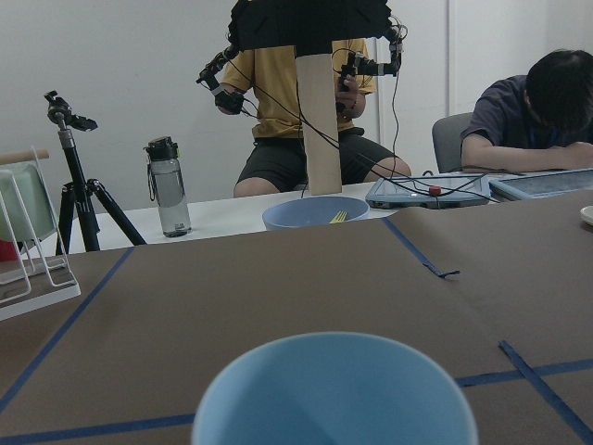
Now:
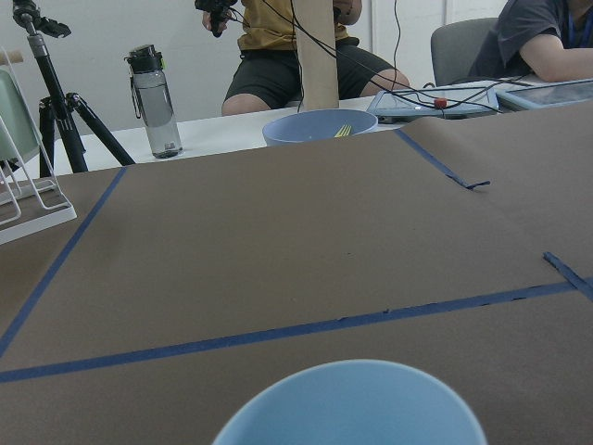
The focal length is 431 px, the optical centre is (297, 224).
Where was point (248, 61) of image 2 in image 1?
[261, 148]
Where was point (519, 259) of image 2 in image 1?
[476, 347]
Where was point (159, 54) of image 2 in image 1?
[175, 144]
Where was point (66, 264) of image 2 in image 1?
[64, 339]
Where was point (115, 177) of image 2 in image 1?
[121, 257]
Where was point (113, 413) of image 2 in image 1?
out of view
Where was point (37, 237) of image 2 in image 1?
[42, 312]
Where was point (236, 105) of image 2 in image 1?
[247, 187]
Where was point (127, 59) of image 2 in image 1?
[146, 149]
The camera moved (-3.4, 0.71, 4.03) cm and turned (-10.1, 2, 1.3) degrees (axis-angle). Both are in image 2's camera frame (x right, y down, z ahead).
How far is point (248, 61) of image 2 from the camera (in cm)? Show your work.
Match in image 1: (261, 148)
Lens distortion: small
Without the rotation = (261, 148) rotated by (10.1, -2, -1.3) degrees = (241, 67)
Disparity in x = 241 - 248 = -7 px, too small to triangulate
Depth by eye: about 149.8 cm
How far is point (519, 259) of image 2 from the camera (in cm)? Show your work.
Match in image 1: (476, 347)
Lens distortion: small
Without the rotation = (476, 347) rotated by (10.1, -2, -1.3) degrees = (455, 263)
Disparity in x = 455 - 519 = -64 px
Pixels from centre = 455 - 297 = 158 px
Depth = (focal length * move right - pixels from centre * move ahead) / disparity = (431 * (-3.4) - 158 * 4.03) / (-64) = (-1465.4 - 636.74) / (-64) = -2102.14 / (-64) = 32.8 cm
